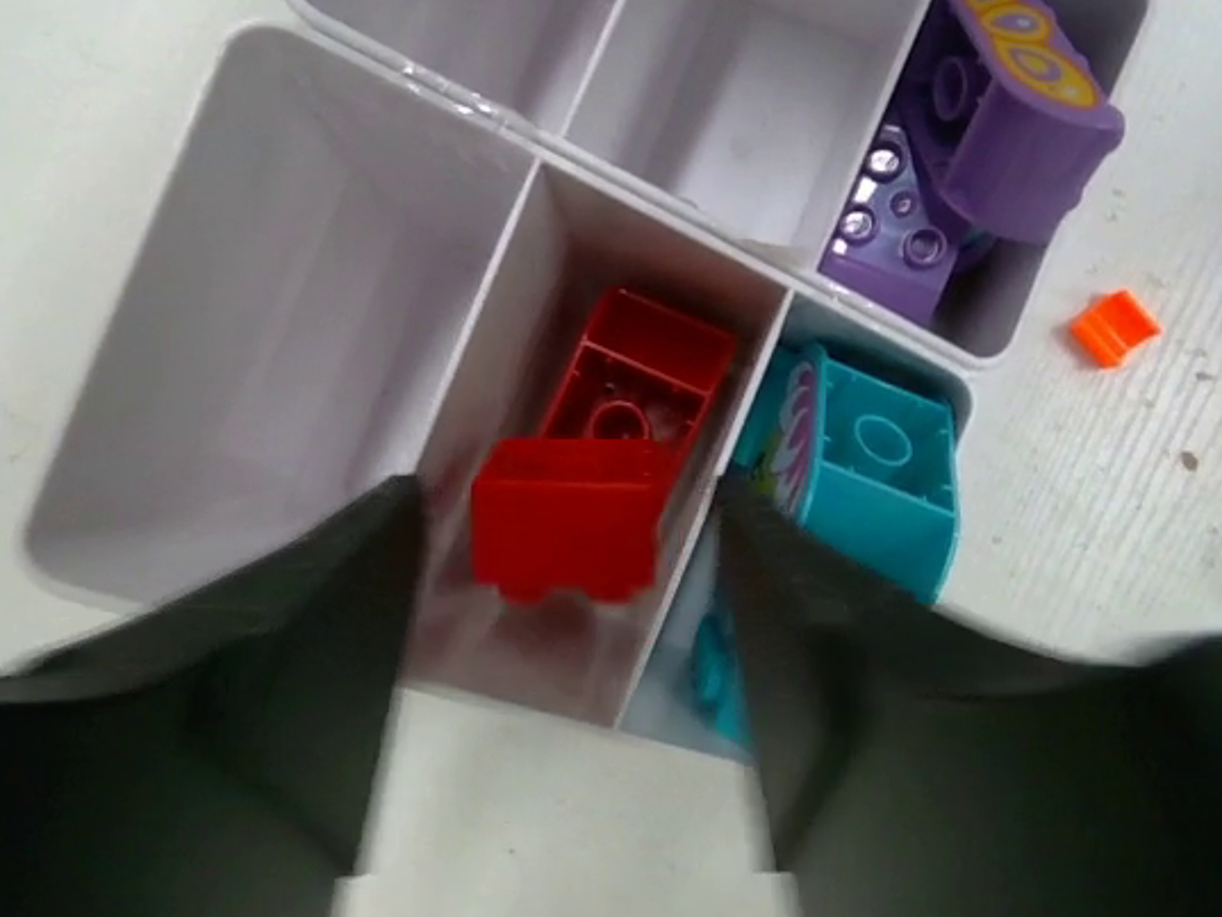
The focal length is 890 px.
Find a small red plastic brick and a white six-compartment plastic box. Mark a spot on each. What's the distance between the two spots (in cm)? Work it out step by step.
Small red plastic brick: pixel (1118, 321), depth ≈ 24.8 cm
White six-compartment plastic box: pixel (597, 64), depth ≈ 15.7 cm
Offset across the image ≈ 15.1 cm
Depth offset = 24.8 - 15.7 = 9.1 cm
Total distance = √(offset across the image² + depth offset²) = √(15.1² + 9.1²) = 17.6 cm
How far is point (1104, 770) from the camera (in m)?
0.041
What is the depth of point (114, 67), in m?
0.274
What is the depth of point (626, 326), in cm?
19.5
